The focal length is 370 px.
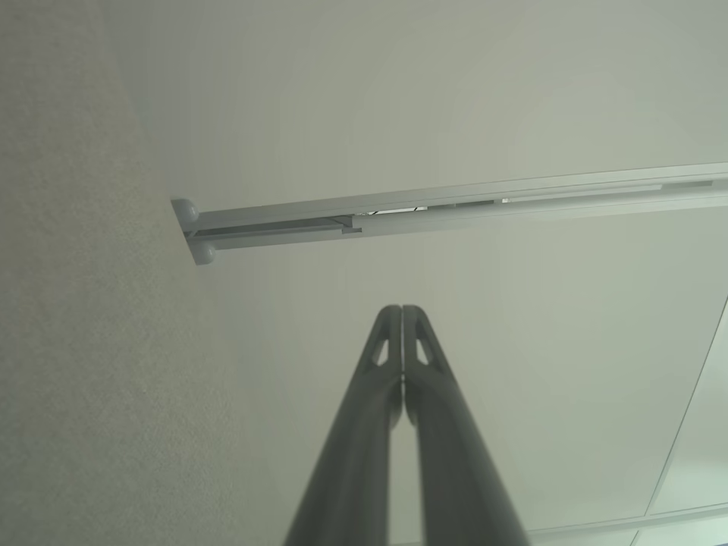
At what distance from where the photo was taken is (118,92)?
29.1 centimetres

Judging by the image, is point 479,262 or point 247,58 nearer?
point 247,58

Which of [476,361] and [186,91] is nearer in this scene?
[186,91]

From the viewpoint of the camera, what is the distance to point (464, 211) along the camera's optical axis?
0.624m

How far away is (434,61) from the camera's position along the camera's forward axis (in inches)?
20.82

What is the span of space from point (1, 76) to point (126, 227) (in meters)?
0.103

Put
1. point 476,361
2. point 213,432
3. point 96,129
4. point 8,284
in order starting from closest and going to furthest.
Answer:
point 8,284, point 96,129, point 213,432, point 476,361

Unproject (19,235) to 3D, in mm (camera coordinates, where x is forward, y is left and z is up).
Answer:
(187, 161, 17)

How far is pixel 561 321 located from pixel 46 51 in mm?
786

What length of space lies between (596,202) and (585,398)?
0.479 meters

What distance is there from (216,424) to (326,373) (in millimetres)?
442

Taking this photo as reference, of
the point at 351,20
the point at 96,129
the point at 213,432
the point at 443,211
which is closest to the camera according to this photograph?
the point at 96,129

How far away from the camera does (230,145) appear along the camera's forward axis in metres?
0.592

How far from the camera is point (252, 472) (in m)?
0.404

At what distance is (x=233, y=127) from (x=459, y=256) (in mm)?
415

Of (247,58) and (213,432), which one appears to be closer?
(213,432)

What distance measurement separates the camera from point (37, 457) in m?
0.174

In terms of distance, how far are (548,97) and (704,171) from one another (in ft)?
0.971

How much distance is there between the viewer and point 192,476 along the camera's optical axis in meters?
0.293

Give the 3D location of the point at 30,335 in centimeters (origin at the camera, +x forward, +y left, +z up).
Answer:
(18.3, 15.4, -2.9)

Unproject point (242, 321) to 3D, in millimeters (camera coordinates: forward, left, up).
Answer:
(734, 230, -94)

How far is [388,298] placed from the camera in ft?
2.306

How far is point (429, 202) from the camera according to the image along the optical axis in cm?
62.6
